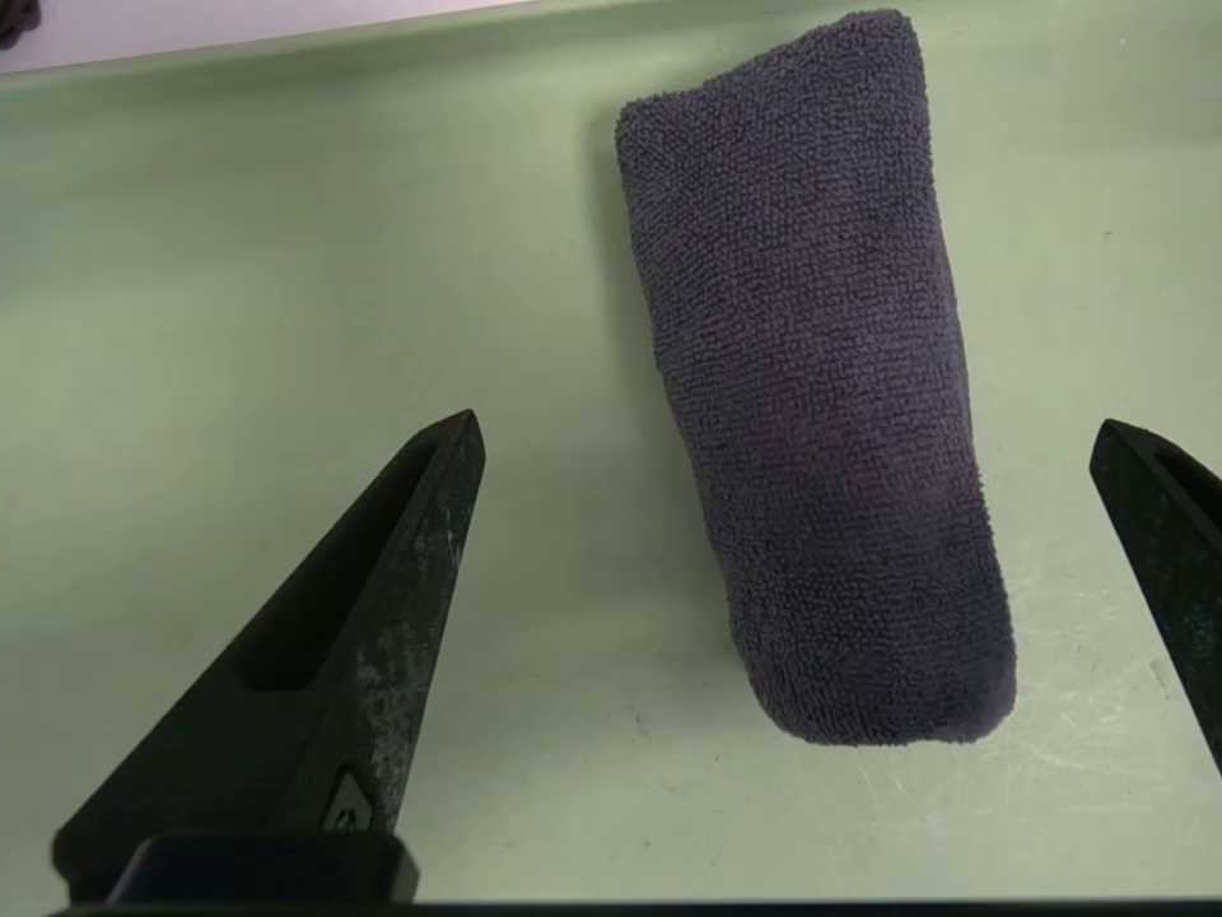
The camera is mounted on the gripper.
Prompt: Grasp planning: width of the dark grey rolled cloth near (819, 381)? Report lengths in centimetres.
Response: 5.0 cm

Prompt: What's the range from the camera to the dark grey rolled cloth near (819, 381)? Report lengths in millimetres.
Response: 127 mm

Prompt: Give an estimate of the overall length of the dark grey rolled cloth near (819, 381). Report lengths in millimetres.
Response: 115 mm

